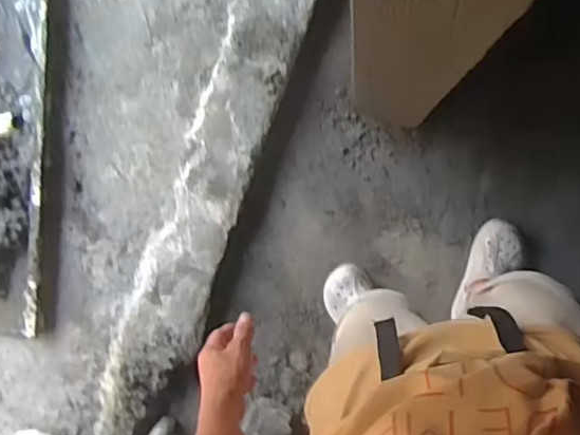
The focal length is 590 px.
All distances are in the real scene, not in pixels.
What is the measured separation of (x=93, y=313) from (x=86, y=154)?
0.372 m

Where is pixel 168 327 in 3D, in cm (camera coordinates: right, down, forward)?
(-27.7, 25.7, 137.9)

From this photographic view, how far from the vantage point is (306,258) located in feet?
4.577

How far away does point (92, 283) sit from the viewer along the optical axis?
4.708 feet

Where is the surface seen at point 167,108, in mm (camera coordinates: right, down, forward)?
(-276, -246, 1421)

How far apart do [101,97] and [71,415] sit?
2.531 feet

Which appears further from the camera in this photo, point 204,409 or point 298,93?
point 298,93

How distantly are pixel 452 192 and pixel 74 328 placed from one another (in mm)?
949

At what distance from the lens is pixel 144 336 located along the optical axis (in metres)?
1.396

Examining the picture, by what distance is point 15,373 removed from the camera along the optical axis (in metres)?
1.467

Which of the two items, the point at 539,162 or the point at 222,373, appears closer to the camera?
the point at 222,373

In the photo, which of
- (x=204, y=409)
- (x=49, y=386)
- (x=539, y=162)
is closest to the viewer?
(x=204, y=409)

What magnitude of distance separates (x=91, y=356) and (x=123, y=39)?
29.34 inches

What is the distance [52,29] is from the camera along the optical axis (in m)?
1.416

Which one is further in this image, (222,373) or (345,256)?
(345,256)

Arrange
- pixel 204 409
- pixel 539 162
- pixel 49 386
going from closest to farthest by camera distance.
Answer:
1. pixel 204 409
2. pixel 539 162
3. pixel 49 386

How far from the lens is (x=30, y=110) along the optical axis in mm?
1413

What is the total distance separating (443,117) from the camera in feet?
4.400

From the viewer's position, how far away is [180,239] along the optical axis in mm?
1401

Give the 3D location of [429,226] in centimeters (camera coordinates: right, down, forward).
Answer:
(32.6, 2.2, 136.6)

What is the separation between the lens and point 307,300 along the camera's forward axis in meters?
1.407

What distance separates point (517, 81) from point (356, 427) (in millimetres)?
1059

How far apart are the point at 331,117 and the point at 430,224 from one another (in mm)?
335
